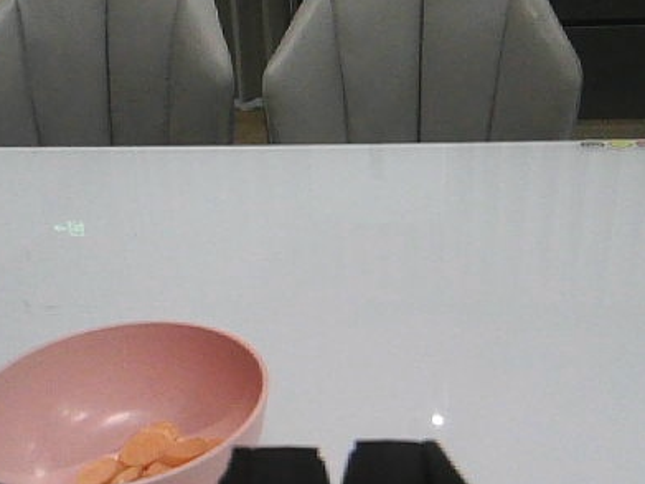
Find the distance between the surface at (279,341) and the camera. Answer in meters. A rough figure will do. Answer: Approximately 0.52 meters.
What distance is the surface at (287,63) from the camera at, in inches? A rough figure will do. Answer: It's 47 inches away.
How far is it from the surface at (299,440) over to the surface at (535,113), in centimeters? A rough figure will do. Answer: Around 85 centimeters, point to point.
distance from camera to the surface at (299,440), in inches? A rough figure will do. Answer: Roughly 17 inches.
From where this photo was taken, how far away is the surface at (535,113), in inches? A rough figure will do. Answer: Looks like 46 inches.
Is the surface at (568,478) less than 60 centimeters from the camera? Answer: yep
